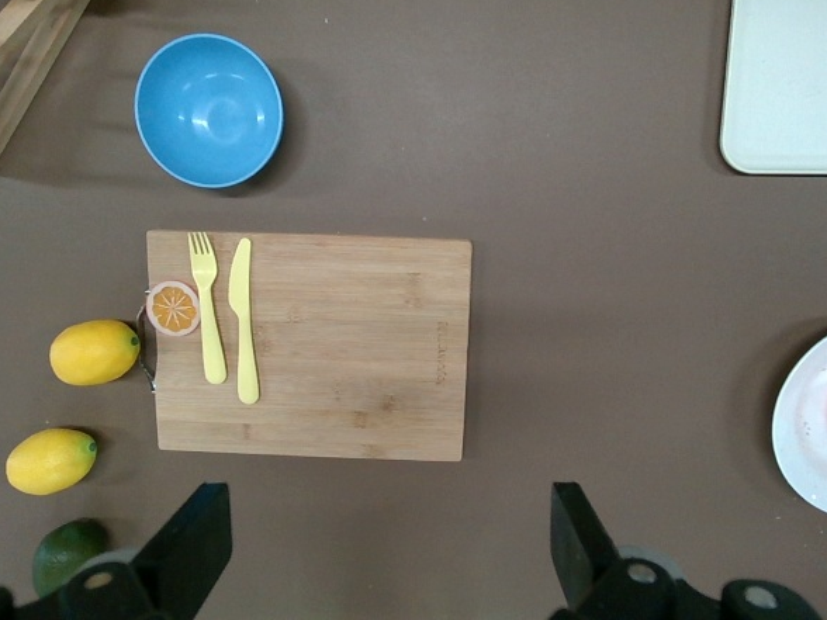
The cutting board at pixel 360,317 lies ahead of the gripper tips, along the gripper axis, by forty centimetres.
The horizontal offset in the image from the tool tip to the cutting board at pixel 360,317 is six centimetres to the left.
